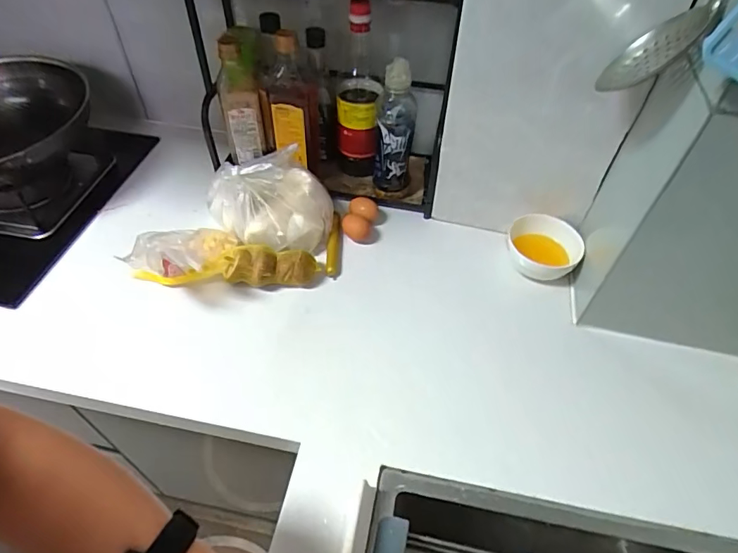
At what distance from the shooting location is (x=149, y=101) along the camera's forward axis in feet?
3.455

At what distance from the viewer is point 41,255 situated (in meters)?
0.790

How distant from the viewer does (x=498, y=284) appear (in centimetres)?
74.7

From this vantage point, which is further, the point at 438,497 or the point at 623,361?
the point at 623,361

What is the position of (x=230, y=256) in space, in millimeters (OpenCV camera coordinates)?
(-212, -31, 723)

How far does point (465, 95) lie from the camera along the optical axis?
2.192ft

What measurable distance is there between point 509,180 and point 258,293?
1.432ft

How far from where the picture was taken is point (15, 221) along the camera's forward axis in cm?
77.9

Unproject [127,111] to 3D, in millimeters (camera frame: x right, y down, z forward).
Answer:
(-502, -344, 984)

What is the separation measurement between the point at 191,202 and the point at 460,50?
1.665 feet

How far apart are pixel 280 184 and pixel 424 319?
0.997ft

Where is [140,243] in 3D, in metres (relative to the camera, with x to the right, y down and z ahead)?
(-0.284, -0.042, 0.588)

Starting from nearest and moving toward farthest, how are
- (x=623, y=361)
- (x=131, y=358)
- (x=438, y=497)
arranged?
1. (x=438, y=497)
2. (x=623, y=361)
3. (x=131, y=358)

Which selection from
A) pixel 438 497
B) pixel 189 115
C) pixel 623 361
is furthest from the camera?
pixel 189 115

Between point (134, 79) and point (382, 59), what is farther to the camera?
point (134, 79)

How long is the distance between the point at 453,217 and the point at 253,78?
398 millimetres

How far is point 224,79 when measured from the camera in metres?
0.730

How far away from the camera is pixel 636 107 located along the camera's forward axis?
0.601 m

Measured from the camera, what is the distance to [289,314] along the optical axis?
0.711 metres

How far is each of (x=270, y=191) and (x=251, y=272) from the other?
0.435ft

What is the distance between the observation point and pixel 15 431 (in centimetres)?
28.1

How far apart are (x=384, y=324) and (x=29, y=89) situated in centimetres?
74.7

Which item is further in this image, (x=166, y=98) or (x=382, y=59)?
(x=166, y=98)
